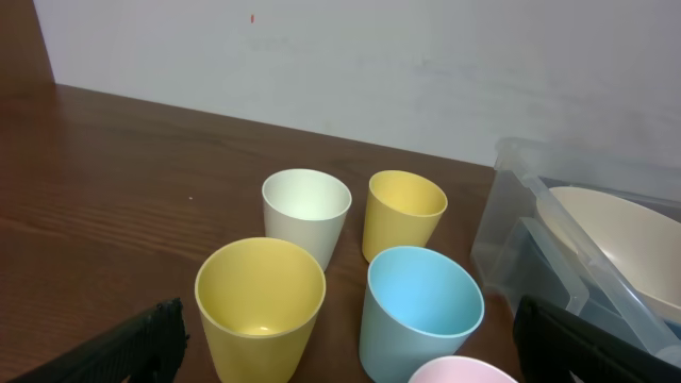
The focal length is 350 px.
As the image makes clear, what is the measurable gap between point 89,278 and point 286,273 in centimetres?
17.8

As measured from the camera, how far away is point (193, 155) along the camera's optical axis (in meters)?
0.486

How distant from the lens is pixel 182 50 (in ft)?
1.895

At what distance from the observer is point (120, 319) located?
0.261 metres

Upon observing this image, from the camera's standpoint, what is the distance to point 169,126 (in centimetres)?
55.4

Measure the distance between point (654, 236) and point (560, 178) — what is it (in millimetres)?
102

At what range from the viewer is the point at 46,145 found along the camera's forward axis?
446 millimetres

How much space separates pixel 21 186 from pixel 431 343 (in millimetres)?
444

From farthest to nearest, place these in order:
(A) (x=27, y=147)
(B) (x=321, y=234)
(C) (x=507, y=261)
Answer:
(A) (x=27, y=147), (C) (x=507, y=261), (B) (x=321, y=234)

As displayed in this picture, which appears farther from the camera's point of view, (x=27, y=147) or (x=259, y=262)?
(x=27, y=147)

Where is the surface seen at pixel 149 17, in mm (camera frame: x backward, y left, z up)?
(-557, 315, 285)

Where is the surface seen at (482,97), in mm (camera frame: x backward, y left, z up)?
(-562, -228, 155)

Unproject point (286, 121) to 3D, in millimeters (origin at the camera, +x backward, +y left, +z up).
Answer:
(-620, 101, 127)

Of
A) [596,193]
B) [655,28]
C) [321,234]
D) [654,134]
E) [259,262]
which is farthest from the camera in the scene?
[654,134]

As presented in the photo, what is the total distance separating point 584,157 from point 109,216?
0.502 metres

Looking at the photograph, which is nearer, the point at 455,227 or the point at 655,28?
the point at 455,227

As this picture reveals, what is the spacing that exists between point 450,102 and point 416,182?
0.278m

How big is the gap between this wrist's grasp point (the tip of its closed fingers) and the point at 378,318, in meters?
0.129

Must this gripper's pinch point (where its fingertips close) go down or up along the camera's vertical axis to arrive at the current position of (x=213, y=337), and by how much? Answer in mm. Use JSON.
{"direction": "down", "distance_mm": 47}

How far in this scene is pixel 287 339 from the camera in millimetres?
188

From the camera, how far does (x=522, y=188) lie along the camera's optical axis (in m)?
0.292

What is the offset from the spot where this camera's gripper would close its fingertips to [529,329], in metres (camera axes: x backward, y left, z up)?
(0.020, -0.042, 0.004)

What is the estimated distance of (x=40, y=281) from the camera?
0.277 m

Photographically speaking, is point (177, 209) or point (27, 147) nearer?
point (177, 209)

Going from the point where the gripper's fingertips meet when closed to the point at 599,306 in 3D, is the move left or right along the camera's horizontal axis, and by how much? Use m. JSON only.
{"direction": "right", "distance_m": 0.142}

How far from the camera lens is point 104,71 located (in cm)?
61.0

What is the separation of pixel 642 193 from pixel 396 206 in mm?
272
